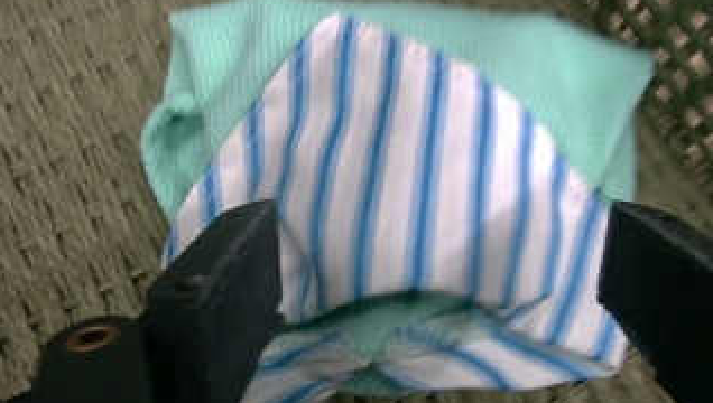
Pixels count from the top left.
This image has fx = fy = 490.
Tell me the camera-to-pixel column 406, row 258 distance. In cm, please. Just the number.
13.2
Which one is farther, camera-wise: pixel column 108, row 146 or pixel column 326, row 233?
pixel column 108, row 146
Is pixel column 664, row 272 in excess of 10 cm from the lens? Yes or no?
No
